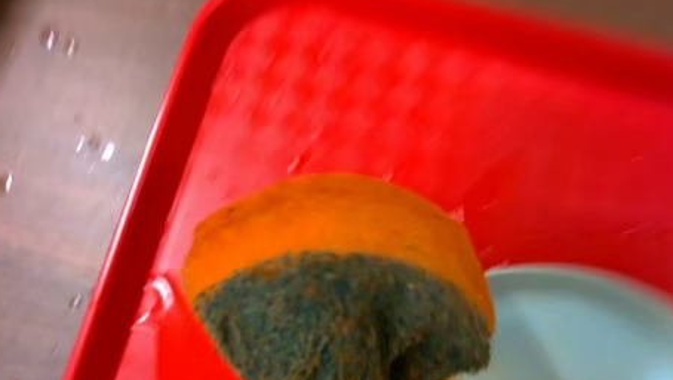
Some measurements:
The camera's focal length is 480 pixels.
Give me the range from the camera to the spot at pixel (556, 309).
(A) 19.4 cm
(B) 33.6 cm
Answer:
A
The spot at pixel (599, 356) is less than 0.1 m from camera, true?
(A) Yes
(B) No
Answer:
B
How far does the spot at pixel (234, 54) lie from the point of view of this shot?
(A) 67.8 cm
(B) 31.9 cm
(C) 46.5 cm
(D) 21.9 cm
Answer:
D
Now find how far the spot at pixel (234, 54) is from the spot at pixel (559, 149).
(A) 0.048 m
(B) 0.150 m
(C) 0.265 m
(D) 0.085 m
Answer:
B
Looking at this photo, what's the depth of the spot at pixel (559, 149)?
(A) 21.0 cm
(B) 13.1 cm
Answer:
A
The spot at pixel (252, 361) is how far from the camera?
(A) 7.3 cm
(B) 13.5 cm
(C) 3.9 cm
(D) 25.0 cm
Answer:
A
